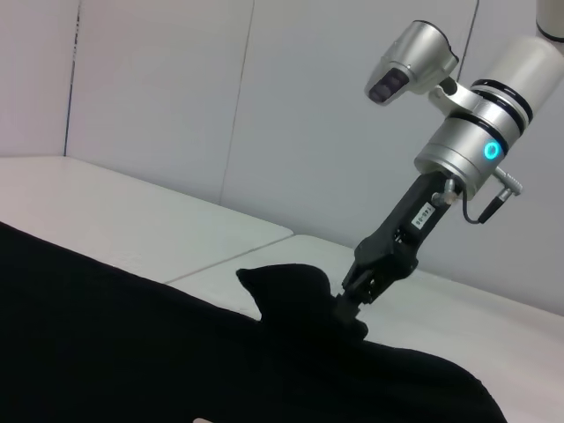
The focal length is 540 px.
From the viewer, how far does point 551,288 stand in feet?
2.54

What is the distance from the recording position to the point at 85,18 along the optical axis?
100.5 cm

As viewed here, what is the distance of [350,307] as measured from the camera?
1.504 ft

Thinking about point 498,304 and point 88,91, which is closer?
point 498,304

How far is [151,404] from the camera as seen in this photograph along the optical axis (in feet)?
1.23

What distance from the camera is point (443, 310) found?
678mm

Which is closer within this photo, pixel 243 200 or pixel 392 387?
pixel 392 387

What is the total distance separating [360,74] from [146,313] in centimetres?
51.9

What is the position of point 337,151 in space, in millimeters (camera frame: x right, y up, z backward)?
(100, 101, -863)

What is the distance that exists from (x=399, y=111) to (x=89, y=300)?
533 mm

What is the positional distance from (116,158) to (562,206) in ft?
2.50

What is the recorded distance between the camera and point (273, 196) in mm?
920

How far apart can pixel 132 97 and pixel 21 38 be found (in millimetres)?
201

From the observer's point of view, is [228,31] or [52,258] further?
[228,31]

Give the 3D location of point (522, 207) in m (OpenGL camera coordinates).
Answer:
(0.351, 0.009, -0.773)

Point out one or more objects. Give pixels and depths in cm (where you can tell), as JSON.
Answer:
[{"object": "pale wall", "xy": [220, 106], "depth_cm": 93.1}, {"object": "black shirt", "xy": [285, 285]}]

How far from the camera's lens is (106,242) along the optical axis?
681mm

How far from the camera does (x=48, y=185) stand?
0.87m
